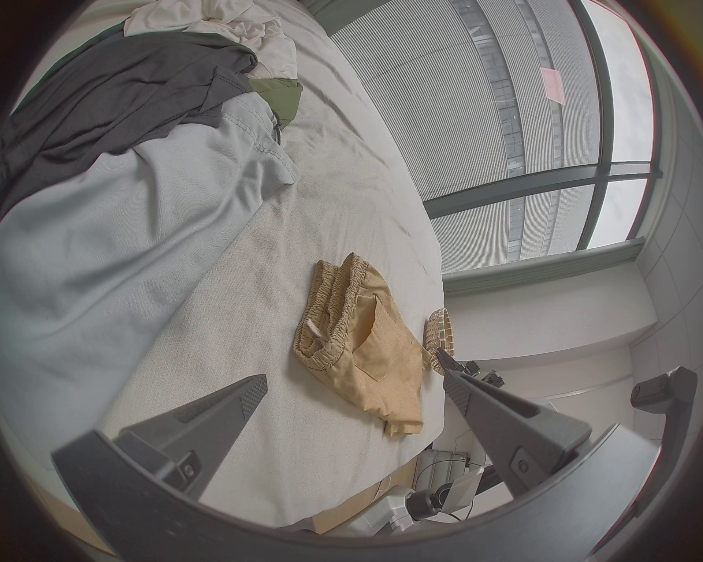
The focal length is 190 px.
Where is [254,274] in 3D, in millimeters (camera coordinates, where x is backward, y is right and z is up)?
(-185, -101, 8)

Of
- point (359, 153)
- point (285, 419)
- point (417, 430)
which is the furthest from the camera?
point (359, 153)

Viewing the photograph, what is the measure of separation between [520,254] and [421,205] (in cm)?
130.2

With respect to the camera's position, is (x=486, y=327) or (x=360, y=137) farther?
(x=486, y=327)

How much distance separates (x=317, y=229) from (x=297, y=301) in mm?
116

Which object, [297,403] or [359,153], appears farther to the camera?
[359,153]

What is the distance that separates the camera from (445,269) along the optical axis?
187.9cm

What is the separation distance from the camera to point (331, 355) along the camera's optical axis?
197mm

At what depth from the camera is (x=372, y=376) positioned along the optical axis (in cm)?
30.9

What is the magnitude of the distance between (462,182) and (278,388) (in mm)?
1603

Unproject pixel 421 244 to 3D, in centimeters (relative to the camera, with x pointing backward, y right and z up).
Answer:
(-85.6, 33.7, 17.5)

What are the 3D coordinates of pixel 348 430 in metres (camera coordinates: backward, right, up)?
(-0.258, -0.003, -0.241)

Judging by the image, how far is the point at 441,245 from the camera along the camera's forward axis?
1.62 metres

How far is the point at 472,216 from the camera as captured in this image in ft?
4.27

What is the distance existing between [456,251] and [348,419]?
1.78 m

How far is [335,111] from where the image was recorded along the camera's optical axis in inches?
14.53

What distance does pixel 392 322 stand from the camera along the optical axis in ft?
1.18

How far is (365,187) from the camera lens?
432 millimetres

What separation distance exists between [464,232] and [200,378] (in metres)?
1.79

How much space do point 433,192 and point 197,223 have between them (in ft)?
5.11

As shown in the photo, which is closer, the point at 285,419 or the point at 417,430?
the point at 285,419

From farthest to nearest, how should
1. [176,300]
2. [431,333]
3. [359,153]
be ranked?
1. [431,333]
2. [359,153]
3. [176,300]

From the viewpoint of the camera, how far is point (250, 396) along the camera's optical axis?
72mm
